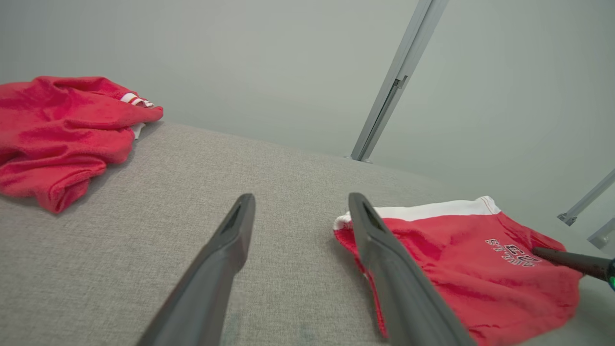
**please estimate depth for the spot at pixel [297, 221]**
approximately 241 mm

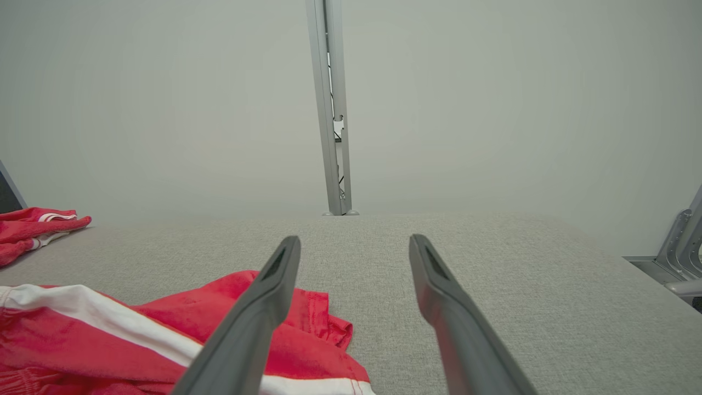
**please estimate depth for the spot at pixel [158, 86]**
approximately 647 mm

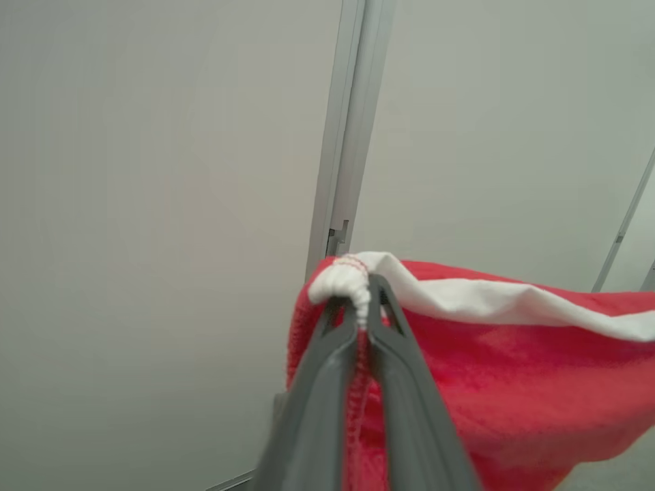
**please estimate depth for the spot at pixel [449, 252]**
approximately 607 mm

